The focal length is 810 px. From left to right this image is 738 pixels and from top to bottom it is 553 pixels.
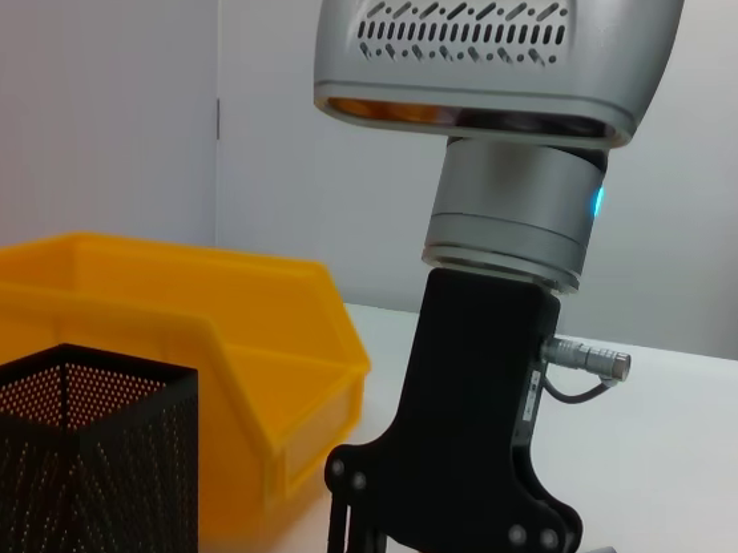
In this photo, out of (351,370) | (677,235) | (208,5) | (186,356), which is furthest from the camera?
(677,235)

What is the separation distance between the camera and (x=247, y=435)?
0.37m

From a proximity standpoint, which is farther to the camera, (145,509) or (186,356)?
(186,356)

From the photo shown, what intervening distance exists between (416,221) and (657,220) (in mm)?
1855

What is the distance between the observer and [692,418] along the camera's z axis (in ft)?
1.98

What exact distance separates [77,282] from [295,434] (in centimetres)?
21.9

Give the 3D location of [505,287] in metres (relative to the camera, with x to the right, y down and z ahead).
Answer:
(0.039, 0.003, 0.229)

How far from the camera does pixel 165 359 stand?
379 mm

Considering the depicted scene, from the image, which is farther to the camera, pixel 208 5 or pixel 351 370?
pixel 208 5

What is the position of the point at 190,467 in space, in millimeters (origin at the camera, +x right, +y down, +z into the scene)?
(-72, 78, 329)

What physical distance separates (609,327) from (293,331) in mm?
2271

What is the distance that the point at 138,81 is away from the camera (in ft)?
2.37

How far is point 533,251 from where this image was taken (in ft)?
0.74

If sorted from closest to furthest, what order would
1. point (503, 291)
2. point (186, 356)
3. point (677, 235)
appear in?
point (503, 291) < point (186, 356) < point (677, 235)

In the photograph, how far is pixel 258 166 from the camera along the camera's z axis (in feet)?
2.93

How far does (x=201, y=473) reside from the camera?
0.39 metres

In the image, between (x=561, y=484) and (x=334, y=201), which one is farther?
(x=334, y=201)

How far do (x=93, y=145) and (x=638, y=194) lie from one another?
213.4 centimetres

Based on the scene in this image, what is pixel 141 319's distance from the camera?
37.7cm

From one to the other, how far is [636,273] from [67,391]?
7.896 feet

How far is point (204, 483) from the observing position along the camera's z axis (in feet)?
1.27

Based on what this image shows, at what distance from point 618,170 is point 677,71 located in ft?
1.07

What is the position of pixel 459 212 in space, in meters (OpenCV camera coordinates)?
(0.026, -0.018, 0.232)
